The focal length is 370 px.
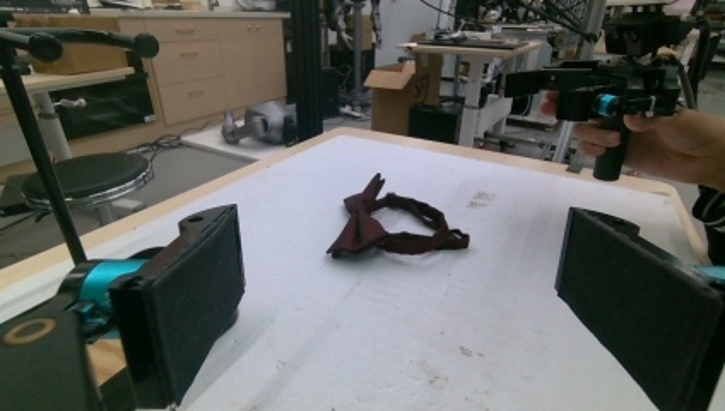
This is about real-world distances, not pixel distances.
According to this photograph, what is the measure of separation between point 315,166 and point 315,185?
0.222 feet

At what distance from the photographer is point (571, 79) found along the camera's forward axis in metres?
0.35

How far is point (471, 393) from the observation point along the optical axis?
0.22 m

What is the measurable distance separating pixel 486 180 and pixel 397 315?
295 mm

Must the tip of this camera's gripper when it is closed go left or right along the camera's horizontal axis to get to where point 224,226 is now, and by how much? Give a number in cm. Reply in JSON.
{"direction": "left", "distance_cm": 4.1}

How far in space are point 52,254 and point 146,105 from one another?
260.1 centimetres

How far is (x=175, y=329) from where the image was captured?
64mm

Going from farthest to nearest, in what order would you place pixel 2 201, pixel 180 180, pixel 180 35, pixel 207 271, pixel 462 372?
pixel 180 35, pixel 180 180, pixel 2 201, pixel 462 372, pixel 207 271

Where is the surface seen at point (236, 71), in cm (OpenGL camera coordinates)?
(-103.4, 110.0, -303.8)

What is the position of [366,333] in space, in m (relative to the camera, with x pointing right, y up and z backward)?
(0.003, -0.090, -0.263)

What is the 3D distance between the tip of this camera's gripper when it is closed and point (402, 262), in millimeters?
230

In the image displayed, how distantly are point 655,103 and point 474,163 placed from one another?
11.70 inches

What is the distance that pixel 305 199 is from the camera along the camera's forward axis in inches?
17.65

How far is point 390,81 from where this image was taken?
7.287 feet

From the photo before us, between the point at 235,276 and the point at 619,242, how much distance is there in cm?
8.3

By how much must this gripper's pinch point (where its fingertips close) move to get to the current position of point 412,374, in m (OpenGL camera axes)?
(0.022, -0.099, -0.119)

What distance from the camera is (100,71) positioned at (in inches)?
53.11

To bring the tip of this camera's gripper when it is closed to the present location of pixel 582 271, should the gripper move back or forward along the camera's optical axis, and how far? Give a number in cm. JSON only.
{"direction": "back", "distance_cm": 2.9}

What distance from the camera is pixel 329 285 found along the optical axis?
12.14 inches

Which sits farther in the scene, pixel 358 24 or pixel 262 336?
pixel 358 24

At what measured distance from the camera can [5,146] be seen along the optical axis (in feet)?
4.73

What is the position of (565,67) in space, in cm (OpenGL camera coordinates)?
(20.2, 13.7, -36.8)

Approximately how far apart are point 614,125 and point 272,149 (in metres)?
2.24

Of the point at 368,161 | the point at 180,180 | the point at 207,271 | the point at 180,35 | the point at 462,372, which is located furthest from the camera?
the point at 180,35

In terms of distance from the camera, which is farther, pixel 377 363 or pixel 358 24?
pixel 358 24

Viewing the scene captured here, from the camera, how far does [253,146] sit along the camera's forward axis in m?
2.48

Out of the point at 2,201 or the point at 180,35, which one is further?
the point at 180,35
